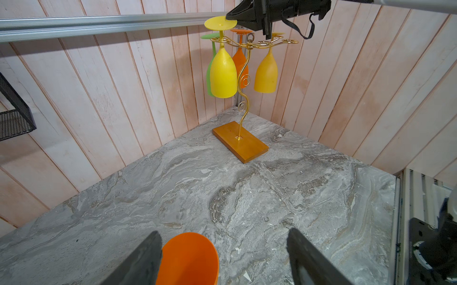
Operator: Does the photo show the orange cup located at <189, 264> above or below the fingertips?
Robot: below
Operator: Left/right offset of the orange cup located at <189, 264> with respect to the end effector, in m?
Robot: 0.052m left
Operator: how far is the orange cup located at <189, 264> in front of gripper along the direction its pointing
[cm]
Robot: 8.7cm
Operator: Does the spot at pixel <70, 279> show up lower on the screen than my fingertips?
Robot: yes
